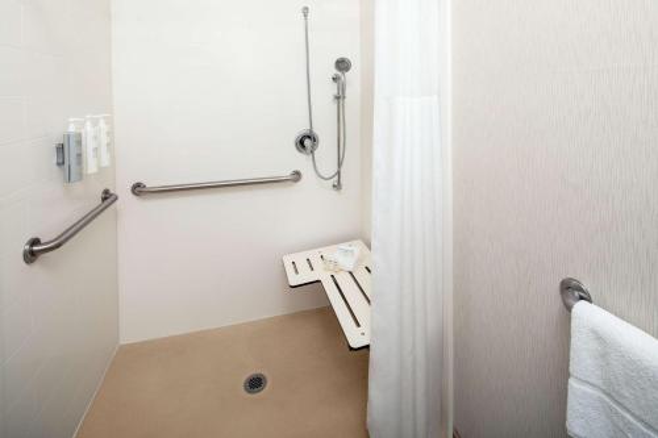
Give me the depth of the white dispenser bottle at (91, 145). Answer in a sentence.
The white dispenser bottle at (91, 145) appears at a camera distance of 1.65 m.
how far apart the white shower bench at (338, 288) and the flexible shower hose at (338, 109)
Answer in a sentence.
The white shower bench at (338, 288) and the flexible shower hose at (338, 109) sit about 1.03 m from each other.
Quick question, how long is the white dispenser bottle at (91, 145)? Answer in a sentence.
Judging from the image, the white dispenser bottle at (91, 145) is about 0.23 m long.
Grasp planning: width of the white dispenser bottle at (91, 145)? Answer in a sentence.
The real width of the white dispenser bottle at (91, 145) is roughly 0.06 m.
Of the flexible shower hose at (338, 109) and the wall-mounted toiletry dispenser at (71, 157), which lies nearer to the camera? Answer in a sentence.
Depth-wise, of the flexible shower hose at (338, 109) and the wall-mounted toiletry dispenser at (71, 157), the nearer is the wall-mounted toiletry dispenser.
